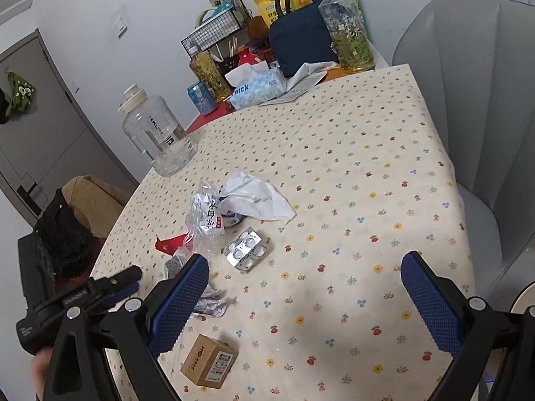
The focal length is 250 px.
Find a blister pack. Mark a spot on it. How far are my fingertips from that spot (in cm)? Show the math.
Where the fingertips would meet: at (305, 251), depth ≈ 12.9 cm
Blister pack: at (248, 248), depth ≈ 24.0 cm
Ahead = object depth − fingertip depth = 24.0 − 12.9 = 11.1 cm
Right of the fingertips ≈ -5.8 cm
Down from the fingertips ≈ 3.0 cm
Distance = √(ahead² + right² + down²) = √(11.1² + (-5.8)² + 3.0²) = 12.9 cm
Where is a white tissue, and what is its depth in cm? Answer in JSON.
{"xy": [256, 198], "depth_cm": 29.8}
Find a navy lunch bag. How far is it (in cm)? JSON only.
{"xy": [302, 31], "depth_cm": 54.3}
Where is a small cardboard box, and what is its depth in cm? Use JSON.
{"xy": [209, 359], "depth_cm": 15.4}
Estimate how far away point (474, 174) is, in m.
0.50
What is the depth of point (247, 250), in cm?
23.9
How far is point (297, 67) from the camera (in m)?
0.61
